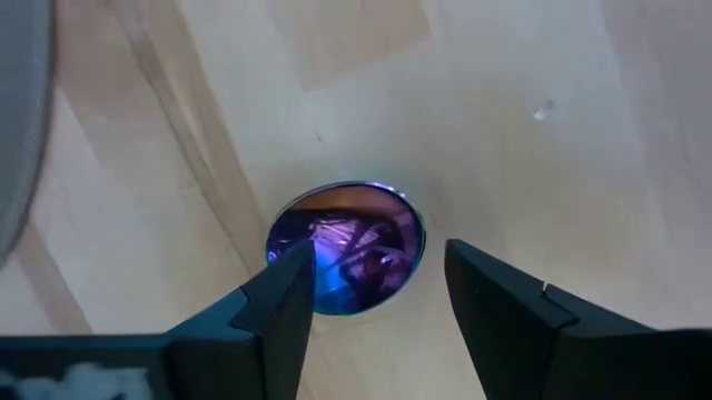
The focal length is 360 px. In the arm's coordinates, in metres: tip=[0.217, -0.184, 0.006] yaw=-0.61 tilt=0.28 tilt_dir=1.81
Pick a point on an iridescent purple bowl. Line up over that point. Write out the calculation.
Iridescent purple bowl: at (357, 217)
Spot straight below the gripper: (390, 252)
Error right in the picture ≈ -0.010 m
Error up in the picture ≈ 0.011 m
Picture right, in the arm's axes = (cos(yaw), sin(yaw)) = (cos(-0.61), sin(-0.61)) = (0.820, -0.573)
Picture up, in the arm's axes = (-sin(yaw), cos(yaw)) = (0.573, 0.820)
Move = error right · picture right + error up · picture up = -0.010 · (0.820, -0.573) + 0.011 · (0.573, 0.820) = (-0.002, 0.015) m
Goal = tip + move = (0.217, -0.184) + (-0.002, 0.015) = (0.215, -0.169) m
Distance to move = √((-0.002)² + 0.015²) = 0.015 m
Already lined up (within 0.02 m)? 0.015 < 0.02, so yes
